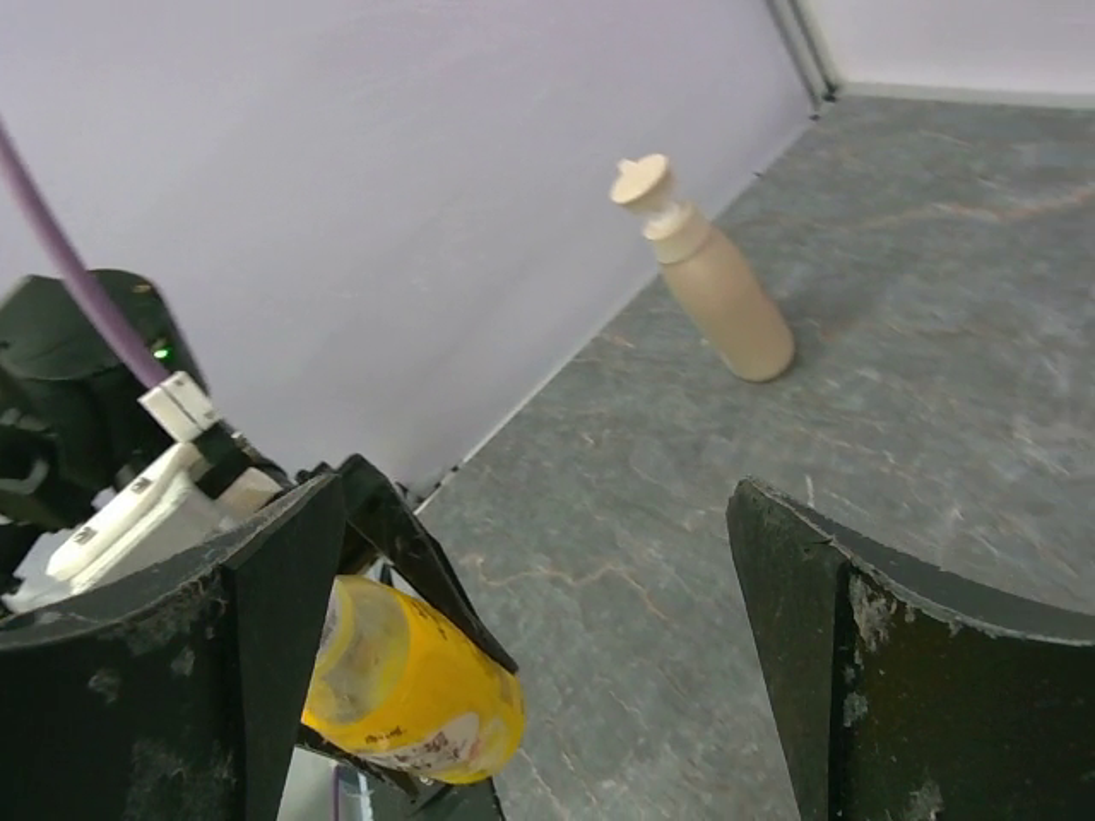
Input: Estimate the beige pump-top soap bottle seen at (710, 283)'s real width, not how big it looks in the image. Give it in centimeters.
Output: 5.9
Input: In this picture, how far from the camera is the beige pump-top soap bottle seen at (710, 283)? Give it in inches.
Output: 20.1
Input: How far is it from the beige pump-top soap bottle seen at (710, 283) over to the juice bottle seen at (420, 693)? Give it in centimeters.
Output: 38.2
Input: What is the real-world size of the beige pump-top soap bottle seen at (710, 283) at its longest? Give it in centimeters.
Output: 21.8
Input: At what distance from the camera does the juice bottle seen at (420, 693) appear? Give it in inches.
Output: 9.0
